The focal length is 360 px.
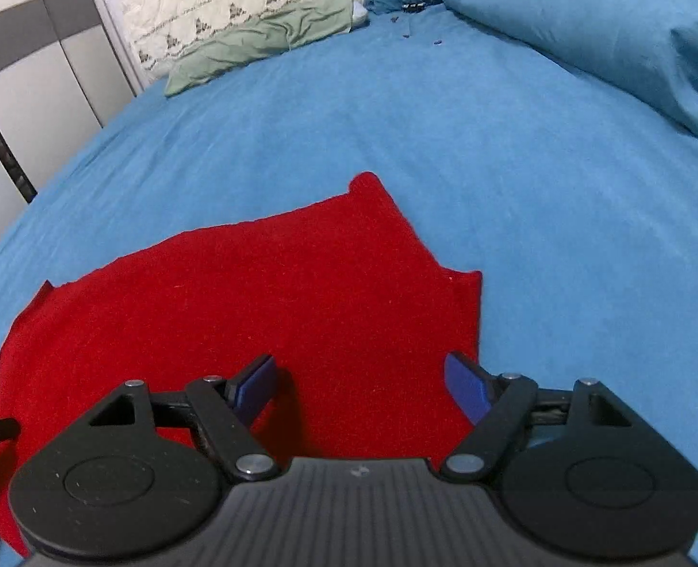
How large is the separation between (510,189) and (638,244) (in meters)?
0.093

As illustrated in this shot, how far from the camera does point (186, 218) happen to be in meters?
0.299

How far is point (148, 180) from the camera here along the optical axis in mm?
405

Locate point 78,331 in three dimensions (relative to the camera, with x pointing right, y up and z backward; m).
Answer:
(-0.209, -0.036, -0.214)

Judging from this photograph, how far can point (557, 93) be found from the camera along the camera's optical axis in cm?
29.3

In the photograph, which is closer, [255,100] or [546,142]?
[546,142]

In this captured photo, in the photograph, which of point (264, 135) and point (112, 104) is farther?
point (112, 104)

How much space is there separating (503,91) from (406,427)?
367mm

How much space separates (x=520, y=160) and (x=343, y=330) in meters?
0.189

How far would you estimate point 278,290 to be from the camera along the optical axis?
181 mm

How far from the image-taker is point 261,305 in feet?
0.580

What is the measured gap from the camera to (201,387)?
90 millimetres

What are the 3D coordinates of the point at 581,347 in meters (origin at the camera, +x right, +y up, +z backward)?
(0.101, -0.028, -0.130)

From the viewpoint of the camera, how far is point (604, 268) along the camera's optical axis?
0.149 metres

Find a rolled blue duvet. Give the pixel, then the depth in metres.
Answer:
(617, 52), 0.234 metres

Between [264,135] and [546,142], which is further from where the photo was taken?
[264,135]

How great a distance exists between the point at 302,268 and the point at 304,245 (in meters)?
0.018

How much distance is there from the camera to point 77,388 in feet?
0.545
